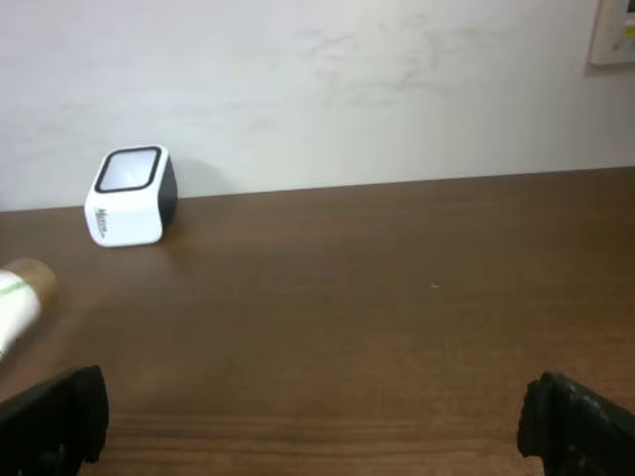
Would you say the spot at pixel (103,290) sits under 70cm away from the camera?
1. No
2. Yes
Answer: 2
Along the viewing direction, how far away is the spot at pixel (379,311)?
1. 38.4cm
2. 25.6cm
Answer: 1
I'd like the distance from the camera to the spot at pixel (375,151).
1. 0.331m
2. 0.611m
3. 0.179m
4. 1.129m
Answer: 2
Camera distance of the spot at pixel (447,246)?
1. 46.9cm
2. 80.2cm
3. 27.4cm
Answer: 1
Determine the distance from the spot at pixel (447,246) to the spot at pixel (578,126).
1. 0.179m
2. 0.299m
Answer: 2
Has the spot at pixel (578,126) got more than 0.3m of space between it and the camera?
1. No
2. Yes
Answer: 2
